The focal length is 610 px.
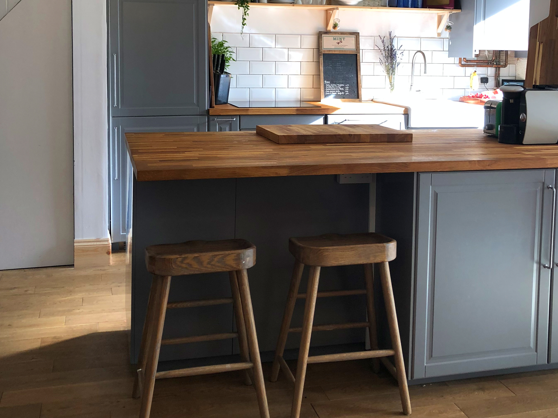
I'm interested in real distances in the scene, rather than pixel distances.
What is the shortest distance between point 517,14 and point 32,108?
3593 mm

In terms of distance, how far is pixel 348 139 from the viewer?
258 cm

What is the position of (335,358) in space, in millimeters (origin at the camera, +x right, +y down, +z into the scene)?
(194, 513, 2083)

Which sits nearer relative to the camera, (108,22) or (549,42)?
(549,42)

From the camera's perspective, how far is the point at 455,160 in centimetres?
213

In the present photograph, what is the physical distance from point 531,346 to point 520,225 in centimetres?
50

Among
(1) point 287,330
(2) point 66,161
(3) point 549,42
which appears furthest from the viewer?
(2) point 66,161

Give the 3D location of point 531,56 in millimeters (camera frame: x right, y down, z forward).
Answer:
(1215, -734, 2910)

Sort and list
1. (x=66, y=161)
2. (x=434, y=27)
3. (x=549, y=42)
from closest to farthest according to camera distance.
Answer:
(x=549, y=42), (x=66, y=161), (x=434, y=27)

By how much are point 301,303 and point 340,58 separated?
9.78 feet

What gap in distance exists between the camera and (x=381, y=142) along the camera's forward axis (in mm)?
2623

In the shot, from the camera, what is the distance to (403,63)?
5149 mm

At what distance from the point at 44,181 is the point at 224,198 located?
1899 mm

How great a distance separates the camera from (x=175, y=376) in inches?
77.3

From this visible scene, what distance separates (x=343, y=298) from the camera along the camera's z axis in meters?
2.53

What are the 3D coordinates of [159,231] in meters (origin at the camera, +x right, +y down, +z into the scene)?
(-0.45, 0.09, 2.30)

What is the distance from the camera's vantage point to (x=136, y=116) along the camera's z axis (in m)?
4.05

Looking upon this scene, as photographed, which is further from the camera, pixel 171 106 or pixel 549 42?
pixel 171 106

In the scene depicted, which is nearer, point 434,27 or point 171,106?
point 171,106

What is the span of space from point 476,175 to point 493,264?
1.16ft

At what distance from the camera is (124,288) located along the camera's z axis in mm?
3511

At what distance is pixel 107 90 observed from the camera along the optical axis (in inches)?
152

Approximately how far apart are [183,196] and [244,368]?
68cm
